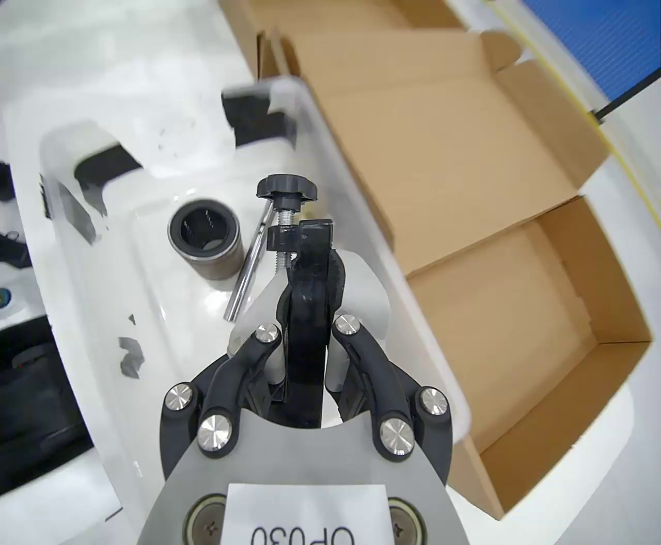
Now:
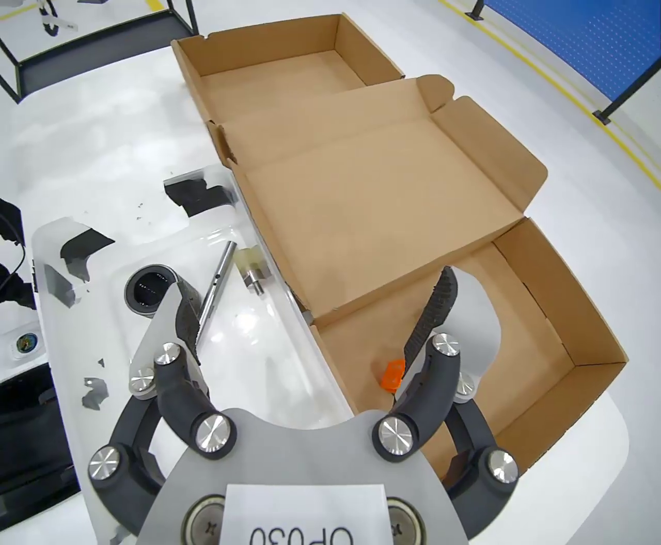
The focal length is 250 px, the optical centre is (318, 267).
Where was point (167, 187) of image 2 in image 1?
[225, 100]
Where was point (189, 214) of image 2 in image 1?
[236, 143]
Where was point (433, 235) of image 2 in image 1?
[504, 201]
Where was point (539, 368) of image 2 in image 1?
[571, 343]
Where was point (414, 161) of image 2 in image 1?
[481, 121]
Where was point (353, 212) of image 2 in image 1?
[426, 166]
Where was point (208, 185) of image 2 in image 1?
[271, 107]
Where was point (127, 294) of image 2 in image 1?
[172, 233]
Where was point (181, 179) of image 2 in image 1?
[242, 94]
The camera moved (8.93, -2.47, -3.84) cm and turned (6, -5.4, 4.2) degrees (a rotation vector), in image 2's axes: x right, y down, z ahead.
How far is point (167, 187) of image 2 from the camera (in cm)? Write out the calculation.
Match in image 1: (225, 100)
Lens distortion: small
Without the rotation = (225, 100) rotated by (-6, 5.4, -4.2) degrees = (246, 145)
Shift in x = 246 - 167 = 79 px
Pixels from centre = 246 - 318 = -72 px
Depth = (focal length * move right - pixels from centre * move ahead) / shift = (250 * 8.93 - (-72) * (-3.84)) / 79 = (2232.5 - 276.48) / 79 = 1956.02 / 79 = 24.8 cm
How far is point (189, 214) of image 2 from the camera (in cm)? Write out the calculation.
Match in image 1: (236, 143)
Lens distortion: small
Without the rotation = (236, 143) rotated by (-6, 5.4, -4.2) degrees = (257, 182)
Shift in x = 257 - 189 = 68 px
Pixels from centre = 257 - 318 = -61 px
Depth = (focal length * move right - pixels from centre * move ahead) / shift = (250 * 8.93 - (-61) * (-3.84)) / 68 = (2232.5 - 234.24) / 68 = 1998.26 / 68 = 29.4 cm
